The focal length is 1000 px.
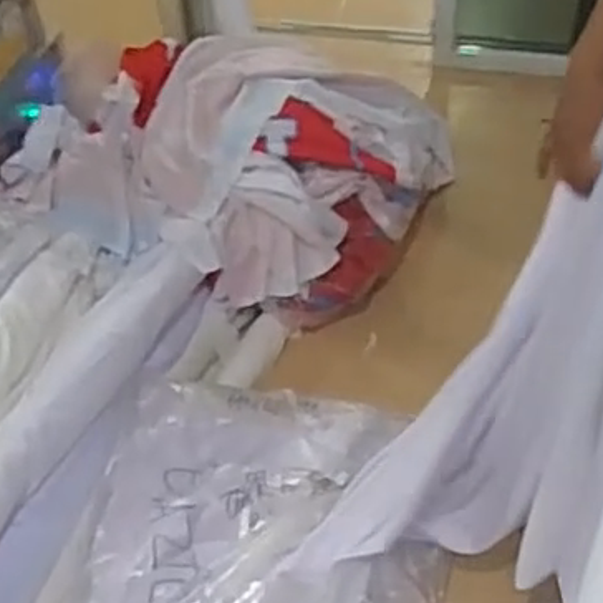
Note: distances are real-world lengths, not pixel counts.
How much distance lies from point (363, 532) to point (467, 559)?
0.234 m

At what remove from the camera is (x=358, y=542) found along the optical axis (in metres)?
1.486

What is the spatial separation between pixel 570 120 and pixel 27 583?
3.602 ft

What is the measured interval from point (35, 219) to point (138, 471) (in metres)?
0.534

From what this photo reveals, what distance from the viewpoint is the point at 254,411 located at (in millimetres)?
1888

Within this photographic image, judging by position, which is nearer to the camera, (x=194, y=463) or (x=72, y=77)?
(x=194, y=463)

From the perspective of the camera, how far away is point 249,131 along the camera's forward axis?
207.5 centimetres

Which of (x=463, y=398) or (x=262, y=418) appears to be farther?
(x=262, y=418)

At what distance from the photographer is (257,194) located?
6.635 feet

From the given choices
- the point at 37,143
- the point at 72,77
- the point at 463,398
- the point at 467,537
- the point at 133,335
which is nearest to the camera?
the point at 463,398

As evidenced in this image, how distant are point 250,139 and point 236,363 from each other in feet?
1.518

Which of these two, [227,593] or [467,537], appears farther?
[467,537]

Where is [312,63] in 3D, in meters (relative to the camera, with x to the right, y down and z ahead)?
(0.024, -0.530, 2.253)

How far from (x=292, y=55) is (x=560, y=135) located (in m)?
1.164

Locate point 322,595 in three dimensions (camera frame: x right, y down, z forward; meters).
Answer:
(0.031, 0.439, 1.471)

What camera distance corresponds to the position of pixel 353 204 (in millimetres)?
2043

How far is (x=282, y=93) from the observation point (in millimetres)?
2106

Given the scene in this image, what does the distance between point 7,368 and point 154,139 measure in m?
0.590

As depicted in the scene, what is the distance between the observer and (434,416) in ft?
4.709

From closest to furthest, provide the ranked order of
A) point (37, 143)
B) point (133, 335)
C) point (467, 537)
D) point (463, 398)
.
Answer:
point (463, 398)
point (467, 537)
point (133, 335)
point (37, 143)

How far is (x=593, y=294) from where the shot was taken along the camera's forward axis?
108.3 cm

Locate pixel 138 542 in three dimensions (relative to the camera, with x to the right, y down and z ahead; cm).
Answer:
(-26.9, 39.7, 162.5)

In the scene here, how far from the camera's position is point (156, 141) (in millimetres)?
2064
